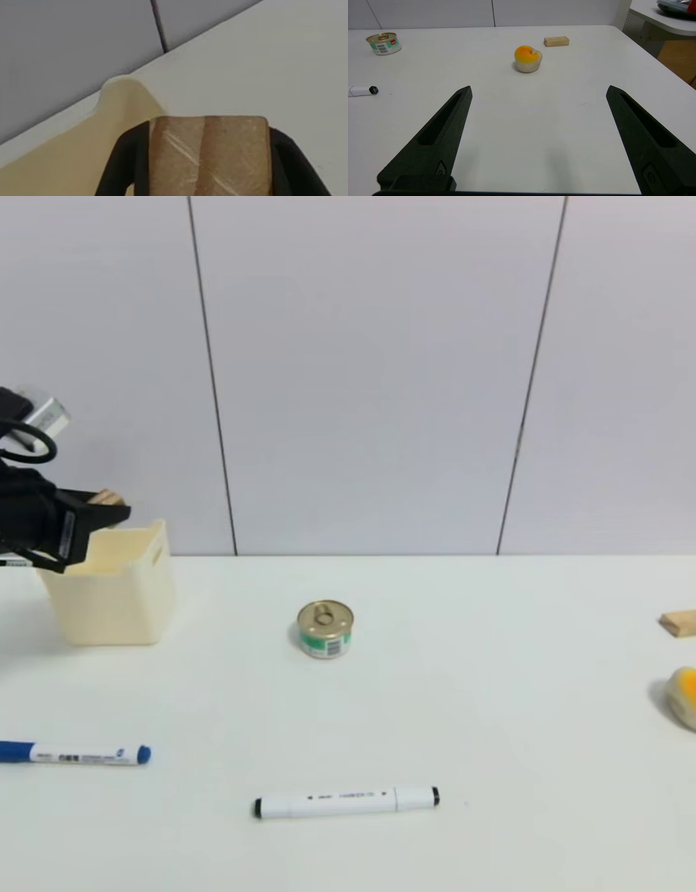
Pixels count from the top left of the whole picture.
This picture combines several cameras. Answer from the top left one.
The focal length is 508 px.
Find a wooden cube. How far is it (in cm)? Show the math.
Pixel: (210, 175)
Endpoints: (148, 181), (271, 181)
Apparent size = 271 − 148 = 123 px
Physical size ≈ 2.7 cm
Distance = focal length × physical size / apparent size = 508 × 2.7 / 123 = 11.2 cm
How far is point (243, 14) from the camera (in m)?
0.399
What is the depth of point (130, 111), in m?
0.237
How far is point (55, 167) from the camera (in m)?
0.240
